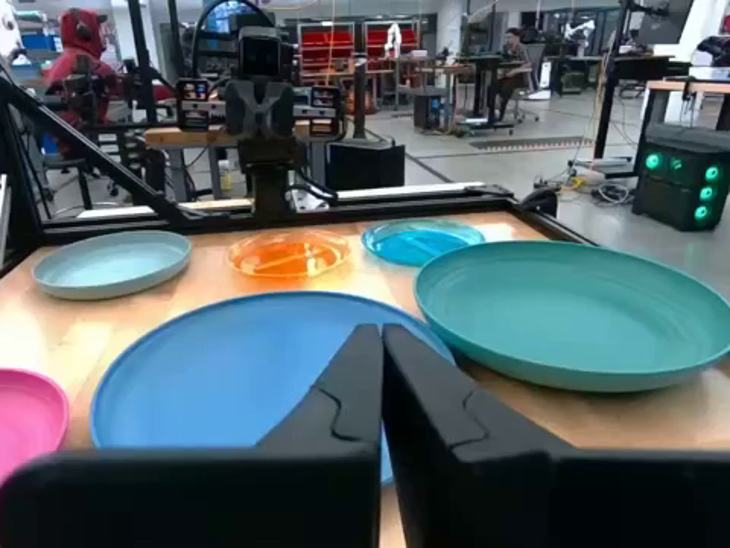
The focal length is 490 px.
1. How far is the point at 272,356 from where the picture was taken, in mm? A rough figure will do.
391 mm
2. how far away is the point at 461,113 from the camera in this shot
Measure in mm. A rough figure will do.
5405 mm
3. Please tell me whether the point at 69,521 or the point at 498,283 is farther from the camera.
The point at 498,283
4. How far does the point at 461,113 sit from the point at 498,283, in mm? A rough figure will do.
5273 mm
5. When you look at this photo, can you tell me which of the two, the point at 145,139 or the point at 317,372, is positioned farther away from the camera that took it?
The point at 145,139
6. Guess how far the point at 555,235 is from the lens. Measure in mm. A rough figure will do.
651 mm
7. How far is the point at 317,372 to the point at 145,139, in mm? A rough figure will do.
1679 mm
